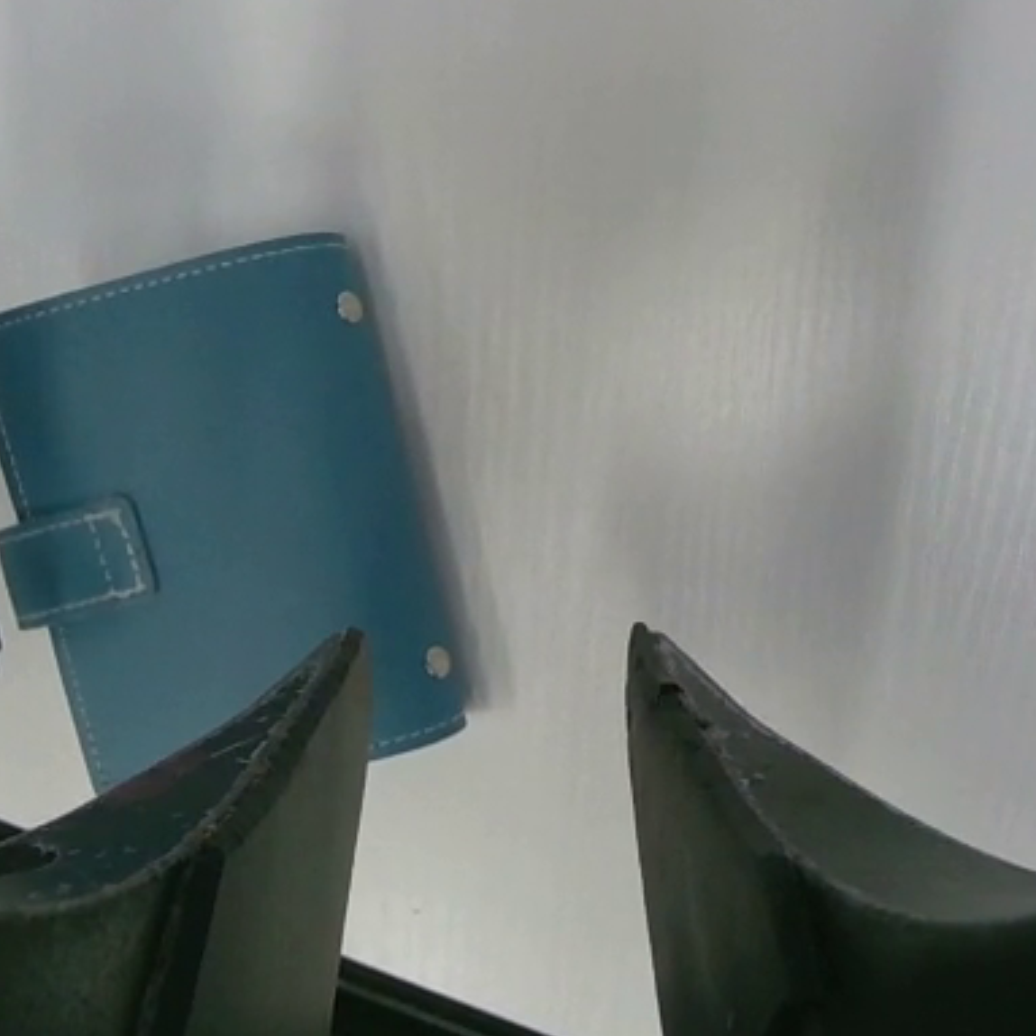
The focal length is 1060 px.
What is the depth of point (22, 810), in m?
0.29
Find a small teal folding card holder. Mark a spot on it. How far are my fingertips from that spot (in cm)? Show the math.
Where the fingertips would meet: pixel (497, 653), depth: about 14.9 cm
Small teal folding card holder: pixel (196, 434), depth: about 21.2 cm
Ahead = object depth - fingertip depth = 21.2 - 14.9 = 6.3 cm
Right of the fingertips: about -6.2 cm
Down from the fingertips: about -3.5 cm
Straight-line distance = sqrt(ahead^2 + right^2 + down^2) = sqrt(6.3^2 + (-6.2)^2 + (-3.5)^2) = 9.5 cm
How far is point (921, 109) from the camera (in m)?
0.17
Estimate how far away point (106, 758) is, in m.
0.22
